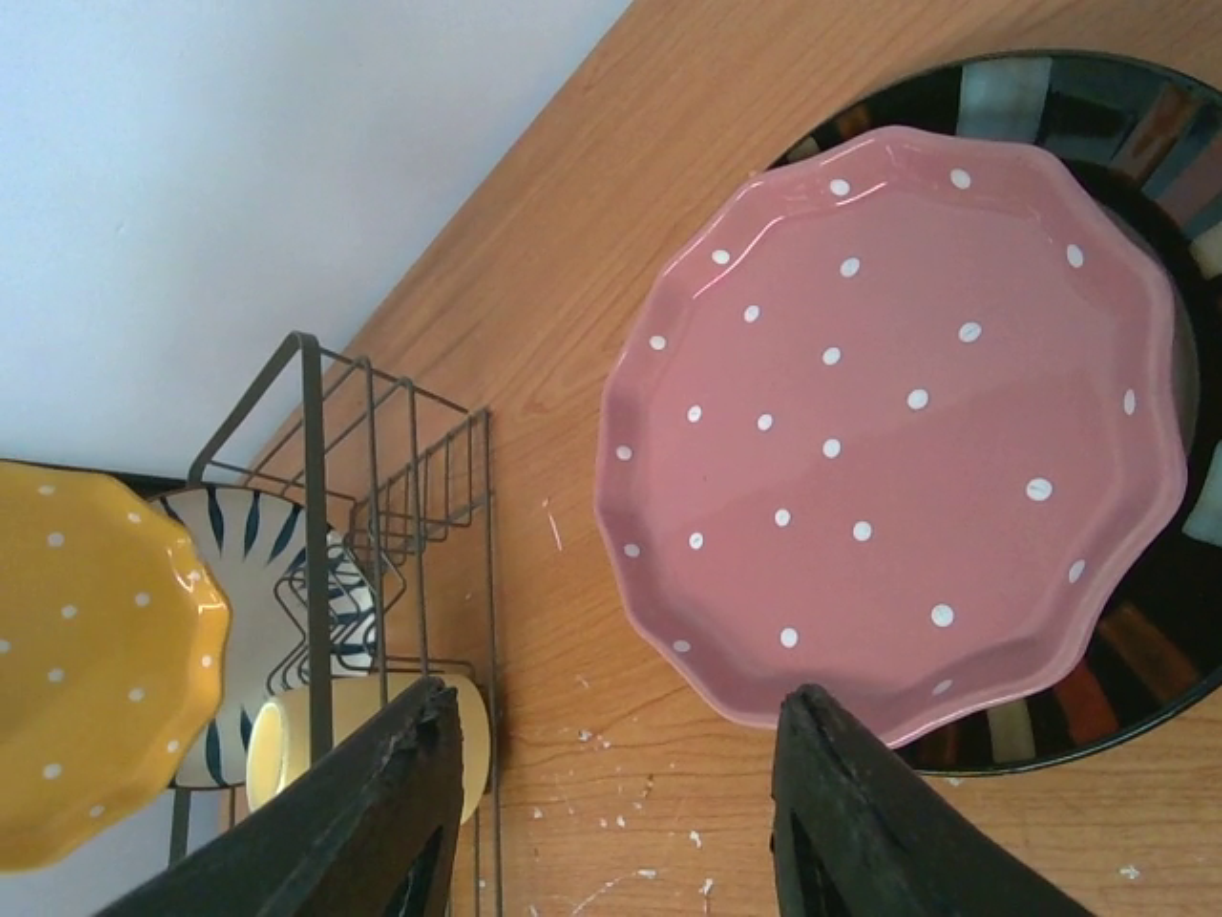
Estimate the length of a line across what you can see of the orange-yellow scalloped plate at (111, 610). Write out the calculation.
Actual size ≈ 17.7 cm
Opposite edges: (114, 482), (114, 822)
Size in the image = 822 − 482 = 340 px
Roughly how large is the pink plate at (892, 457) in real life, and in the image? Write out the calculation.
Actual size ≈ 18.4 cm
Opposite edges: (672, 662), (1110, 223)
Size in the image = √((1110 − 672)² + (662 − 223)²) = 620 px
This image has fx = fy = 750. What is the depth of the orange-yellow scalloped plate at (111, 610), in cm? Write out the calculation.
Depth = focal length × actual size / size in the image = 750 × 17.7 / 340 = 39.0 cm
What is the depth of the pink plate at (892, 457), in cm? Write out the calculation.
Depth = focal length × actual size / size in the image = 750 × 18.4 / 620 = 22.3 cm
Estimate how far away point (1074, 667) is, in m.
0.194
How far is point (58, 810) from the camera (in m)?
0.362
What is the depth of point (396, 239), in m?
0.591
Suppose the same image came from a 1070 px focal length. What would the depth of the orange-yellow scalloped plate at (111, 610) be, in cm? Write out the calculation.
Depth = focal length × actual size / size in the image = 1070 × 17.7 / 340 = 55.7 cm
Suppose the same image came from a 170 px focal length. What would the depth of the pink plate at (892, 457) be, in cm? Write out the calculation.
Depth = focal length × actual size / size in the image = 170 × 18.4 / 620 = 5.0 cm
